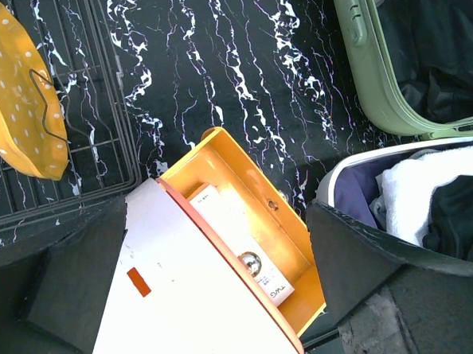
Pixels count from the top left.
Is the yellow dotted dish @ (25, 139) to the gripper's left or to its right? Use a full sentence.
To grasp the yellow dotted dish @ (25, 139), the jaws have to slide left.
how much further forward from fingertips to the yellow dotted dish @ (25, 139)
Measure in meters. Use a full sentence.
Projected onto the approach axis, the distance from the fingertips to the yellow dotted dish @ (25, 139) comes to 0.155m.
